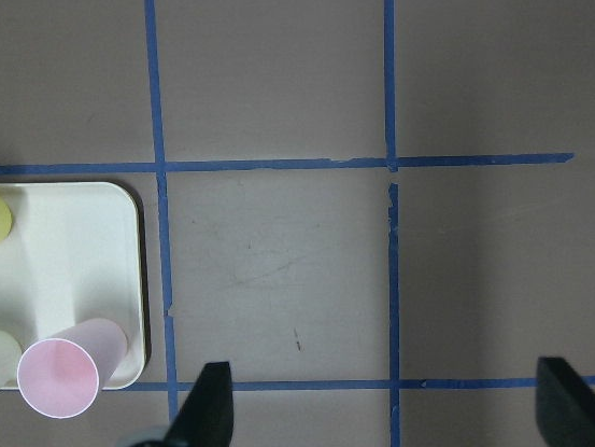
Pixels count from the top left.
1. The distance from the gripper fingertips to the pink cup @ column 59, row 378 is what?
432 mm in a straight line.
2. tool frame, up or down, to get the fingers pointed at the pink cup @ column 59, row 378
It's down in the gripper's frame.
